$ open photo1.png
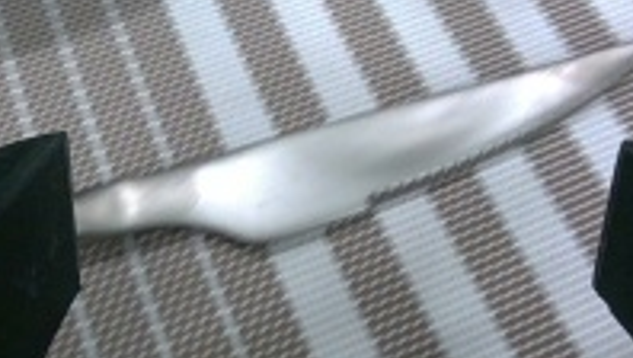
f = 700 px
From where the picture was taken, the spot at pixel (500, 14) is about 6.4 in away.
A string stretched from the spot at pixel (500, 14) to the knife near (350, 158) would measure 2.1 in.
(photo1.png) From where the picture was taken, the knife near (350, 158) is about 5.6 in away.
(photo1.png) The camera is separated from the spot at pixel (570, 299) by 5.3 in.
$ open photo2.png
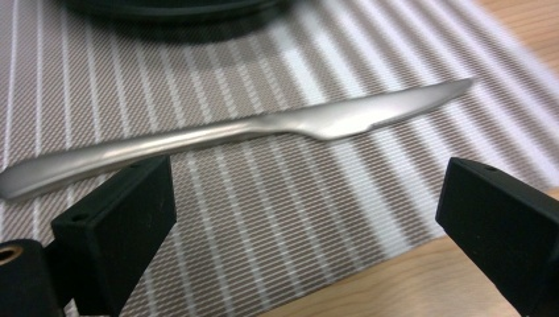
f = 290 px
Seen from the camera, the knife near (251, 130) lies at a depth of 5.3 in.
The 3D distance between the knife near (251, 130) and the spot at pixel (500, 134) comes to 5.0 in.
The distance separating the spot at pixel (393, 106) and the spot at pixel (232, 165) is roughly 3.4 in.
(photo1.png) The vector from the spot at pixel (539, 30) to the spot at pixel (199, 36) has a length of 3.0 in.
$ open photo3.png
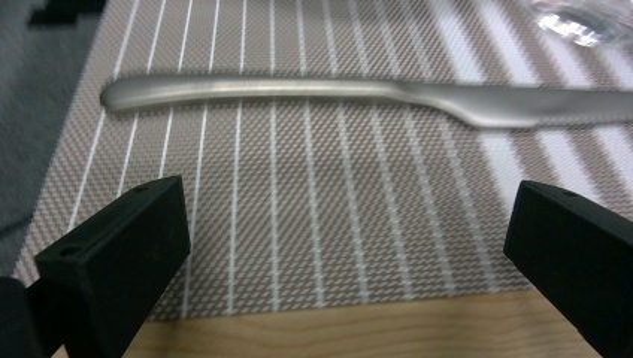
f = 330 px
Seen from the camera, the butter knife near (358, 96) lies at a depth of 4.8 in.
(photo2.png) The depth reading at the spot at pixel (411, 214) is 4.9 in.
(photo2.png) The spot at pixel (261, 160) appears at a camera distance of 5.2 in.
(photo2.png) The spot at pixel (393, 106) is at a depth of 5.8 in.
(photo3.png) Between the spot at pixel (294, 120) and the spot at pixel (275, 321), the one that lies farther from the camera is the spot at pixel (294, 120).
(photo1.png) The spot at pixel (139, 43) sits 6.1 in from the camera.
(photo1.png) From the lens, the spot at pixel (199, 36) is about 6.2 in away.
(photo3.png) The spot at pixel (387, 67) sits 5.3 in from the camera.
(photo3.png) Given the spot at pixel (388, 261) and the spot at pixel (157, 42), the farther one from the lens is the spot at pixel (157, 42).
